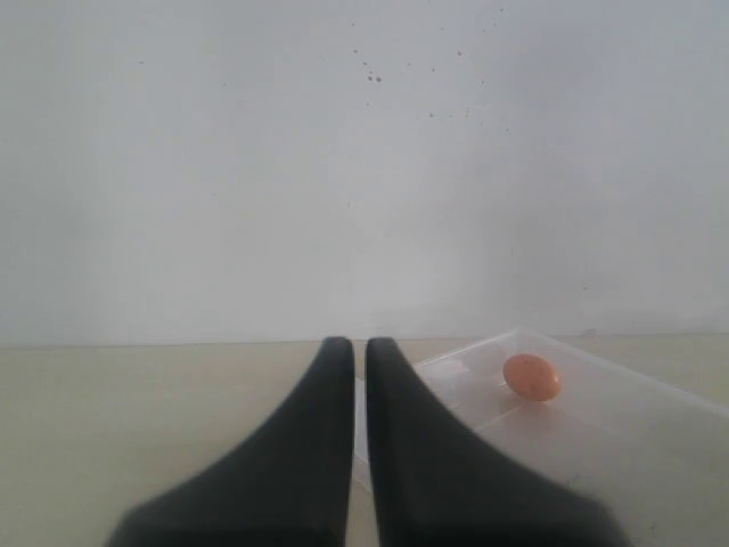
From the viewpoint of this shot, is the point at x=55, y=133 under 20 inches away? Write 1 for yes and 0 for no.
0
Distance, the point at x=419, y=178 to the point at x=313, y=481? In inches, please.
24.2 inches
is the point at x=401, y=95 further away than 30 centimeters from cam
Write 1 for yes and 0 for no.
1
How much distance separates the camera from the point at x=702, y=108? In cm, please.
67.2 centimeters
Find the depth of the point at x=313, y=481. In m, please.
0.063 meters
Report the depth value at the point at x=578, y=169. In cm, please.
67.8 centimeters
